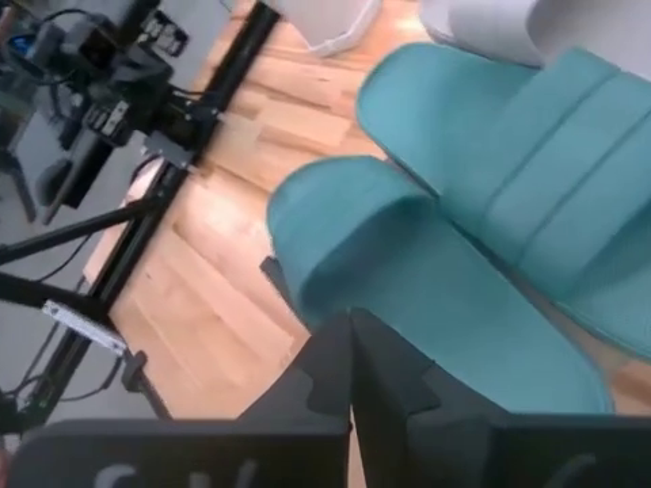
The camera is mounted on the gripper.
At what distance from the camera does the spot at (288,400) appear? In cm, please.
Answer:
6.2 centimetres
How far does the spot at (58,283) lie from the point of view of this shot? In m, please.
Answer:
0.755 metres
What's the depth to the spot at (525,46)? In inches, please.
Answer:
9.5 inches
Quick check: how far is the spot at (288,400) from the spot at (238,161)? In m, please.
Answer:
0.686 metres
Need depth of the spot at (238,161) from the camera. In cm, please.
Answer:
71.5 centimetres
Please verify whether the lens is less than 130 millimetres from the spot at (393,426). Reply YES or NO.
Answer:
YES
